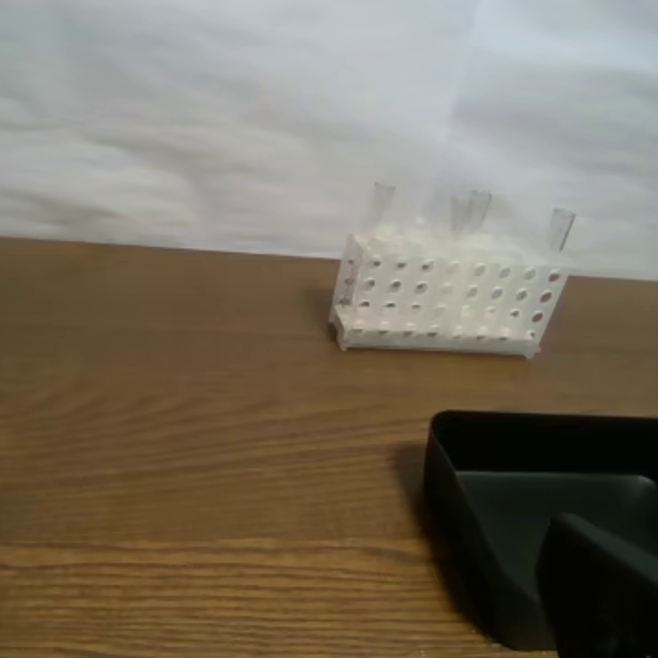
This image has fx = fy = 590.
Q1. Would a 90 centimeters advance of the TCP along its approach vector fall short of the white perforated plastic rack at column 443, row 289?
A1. No.

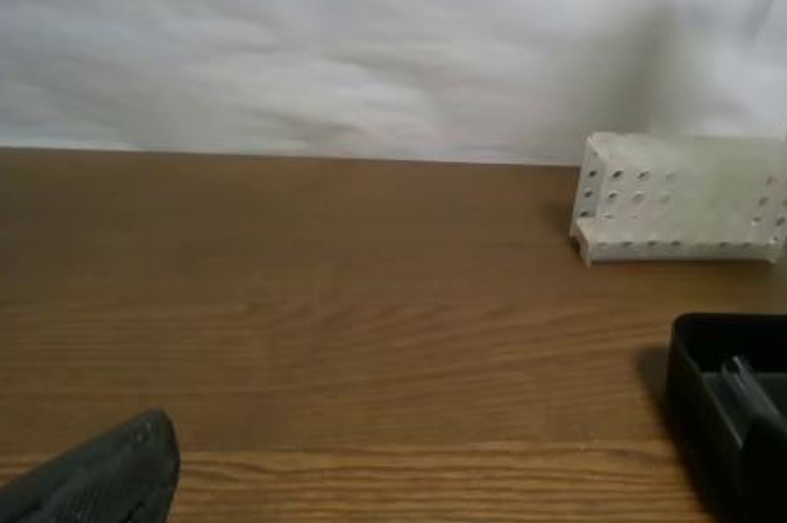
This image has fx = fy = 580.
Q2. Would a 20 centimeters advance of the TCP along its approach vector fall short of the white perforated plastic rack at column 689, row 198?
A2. Yes.

